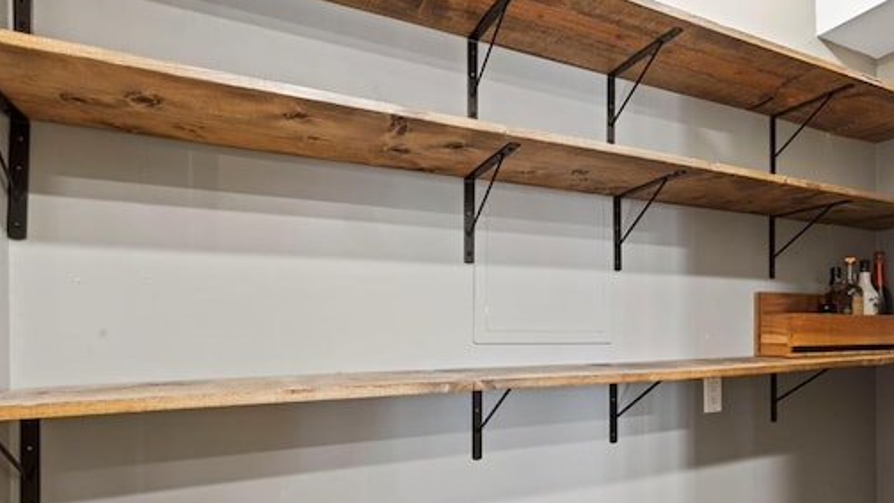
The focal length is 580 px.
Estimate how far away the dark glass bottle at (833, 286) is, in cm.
206.8
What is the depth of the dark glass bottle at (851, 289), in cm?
207.0
